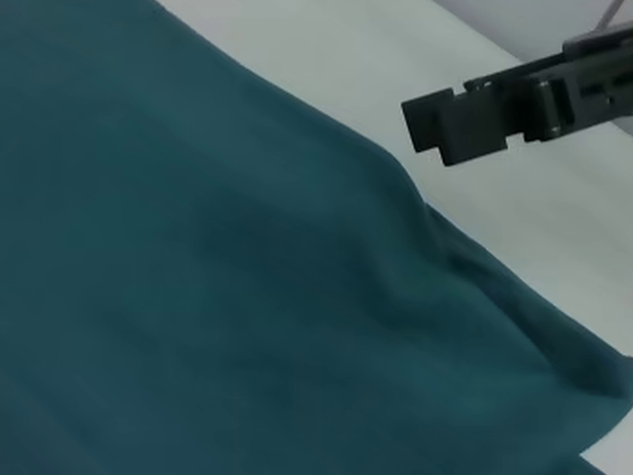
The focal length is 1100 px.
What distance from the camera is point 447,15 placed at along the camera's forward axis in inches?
28.58

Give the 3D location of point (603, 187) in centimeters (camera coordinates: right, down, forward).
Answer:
(15.6, -2.7, 59.9)

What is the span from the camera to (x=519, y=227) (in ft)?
1.66

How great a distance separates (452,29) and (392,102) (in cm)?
16.7

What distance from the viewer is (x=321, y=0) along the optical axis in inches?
24.95

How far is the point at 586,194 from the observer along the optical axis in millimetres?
580

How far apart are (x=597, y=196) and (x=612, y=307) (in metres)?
0.12

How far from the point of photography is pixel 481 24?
0.74m

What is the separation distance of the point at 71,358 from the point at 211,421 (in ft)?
0.13

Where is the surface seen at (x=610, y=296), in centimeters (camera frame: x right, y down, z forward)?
(13.1, 2.6, 49.1)

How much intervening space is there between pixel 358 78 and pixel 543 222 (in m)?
0.12

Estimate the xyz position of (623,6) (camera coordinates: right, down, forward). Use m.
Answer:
(0.193, -0.146, 0.692)

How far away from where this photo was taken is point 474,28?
0.74m

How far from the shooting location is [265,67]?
1.709 ft

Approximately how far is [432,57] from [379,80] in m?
0.08

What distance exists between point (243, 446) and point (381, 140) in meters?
0.26

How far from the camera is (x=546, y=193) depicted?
558 mm

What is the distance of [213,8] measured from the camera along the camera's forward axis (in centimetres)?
54.9
